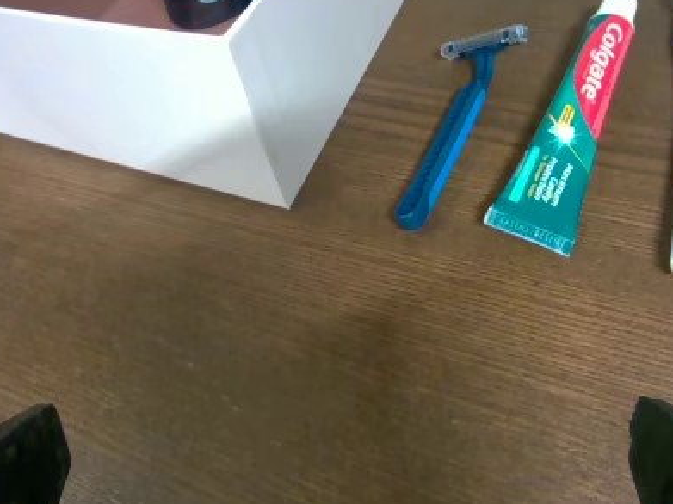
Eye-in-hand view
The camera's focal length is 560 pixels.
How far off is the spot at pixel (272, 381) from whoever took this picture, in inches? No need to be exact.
Approximately 8in.
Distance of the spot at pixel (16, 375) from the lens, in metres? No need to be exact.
About 0.23m from the camera.
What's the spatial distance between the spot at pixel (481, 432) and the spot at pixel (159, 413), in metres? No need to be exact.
My estimate is 0.12m.
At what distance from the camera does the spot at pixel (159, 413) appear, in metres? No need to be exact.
Estimated at 0.21m.
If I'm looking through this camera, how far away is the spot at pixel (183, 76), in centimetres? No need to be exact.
It's 20cm away.
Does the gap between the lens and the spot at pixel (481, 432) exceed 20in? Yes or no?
no
